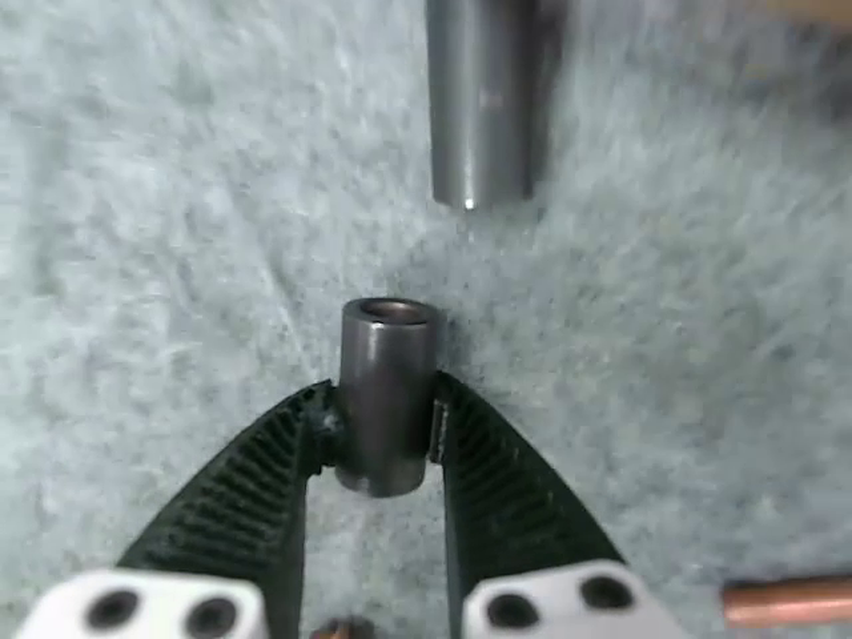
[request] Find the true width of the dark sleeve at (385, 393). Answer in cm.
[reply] 1.9
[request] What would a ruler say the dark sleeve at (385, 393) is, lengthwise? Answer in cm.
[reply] 4.0
